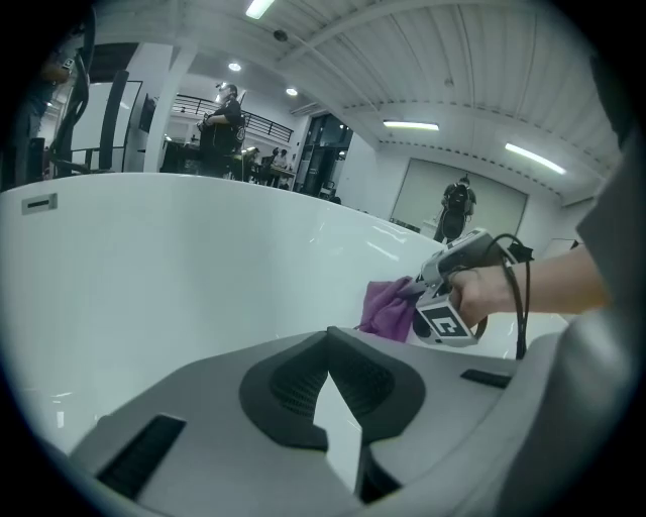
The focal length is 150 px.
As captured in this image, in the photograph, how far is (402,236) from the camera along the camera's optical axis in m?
0.315

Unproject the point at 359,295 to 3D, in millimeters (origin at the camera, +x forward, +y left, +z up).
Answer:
(372, -96, -101)

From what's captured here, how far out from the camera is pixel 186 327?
266 millimetres

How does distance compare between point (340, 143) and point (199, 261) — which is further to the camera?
point (340, 143)

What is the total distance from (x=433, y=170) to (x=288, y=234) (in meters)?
4.605

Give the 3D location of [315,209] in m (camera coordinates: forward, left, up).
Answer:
(0.448, 0.019, 0.137)

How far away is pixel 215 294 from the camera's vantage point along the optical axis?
12.09 inches

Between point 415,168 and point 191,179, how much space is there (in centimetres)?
481.5

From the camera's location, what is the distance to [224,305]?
0.325 m

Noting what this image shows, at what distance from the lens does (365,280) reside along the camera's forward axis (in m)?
0.366

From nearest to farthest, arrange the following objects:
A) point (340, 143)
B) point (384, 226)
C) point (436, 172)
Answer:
1. point (384, 226)
2. point (436, 172)
3. point (340, 143)

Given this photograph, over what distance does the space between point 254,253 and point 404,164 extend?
4.773 m

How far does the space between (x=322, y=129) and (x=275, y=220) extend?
7.268m

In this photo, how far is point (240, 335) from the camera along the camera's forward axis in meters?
0.367

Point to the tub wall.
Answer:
[151, 263]

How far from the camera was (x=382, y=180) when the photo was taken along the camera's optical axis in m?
4.058

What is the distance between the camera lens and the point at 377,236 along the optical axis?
353 millimetres

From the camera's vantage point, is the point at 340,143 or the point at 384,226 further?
the point at 340,143
